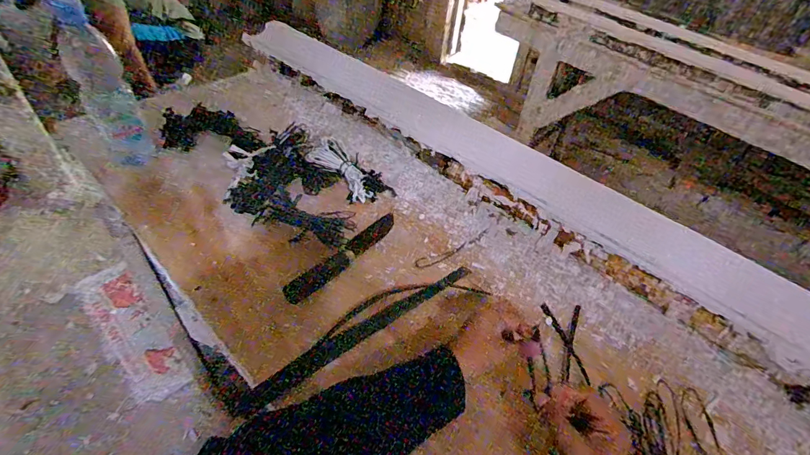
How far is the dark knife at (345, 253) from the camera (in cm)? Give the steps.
Opposite edges: (285, 299), (394, 222)
True size parallel to the image plane ~ 19.0 cm
Size in the image = sqrt((394 - 285)**2 + (299 - 222)**2) = 133 px
Focal length ~ 400 px
Distance = focal length * true size / size in the image = 400 * 19.0 / 133 = 57.1 cm
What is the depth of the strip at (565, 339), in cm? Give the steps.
Opposite edges: (577, 304), (587, 386)
True size parallel to the image plane ~ 10.6 cm
Size in the image = sqrt((587 - 577)**2 + (386 - 304)**2) = 83 px
Distance = focal length * true size / size in the image = 400 * 10.6 / 83 = 51.1 cm
